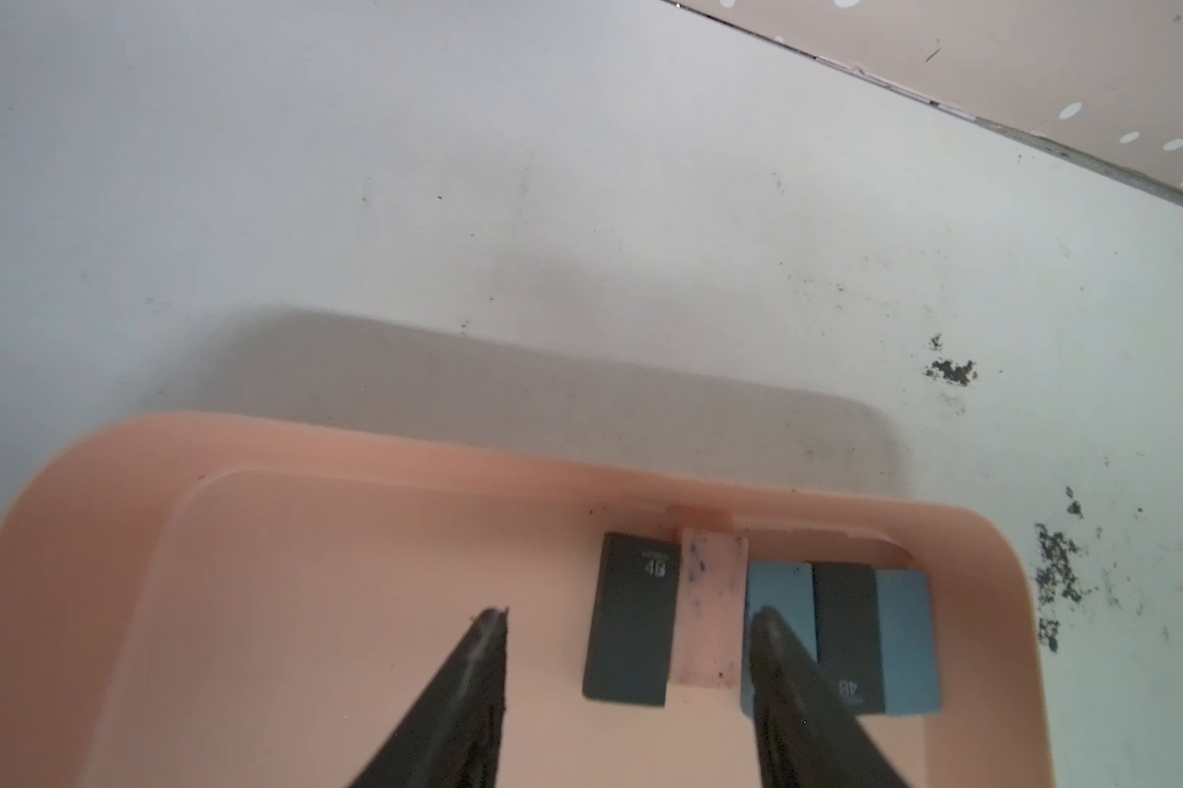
**Question:** What's the actual width across the black eraser, in mm? Reply in plain English.
**Answer:** That'd be about 26 mm.

**Question:** Looking at this photo, is the black eraser or the salmon-pink storage box farther from where the picture was taken? Reply in plain English.
**Answer:** The black eraser is further away.

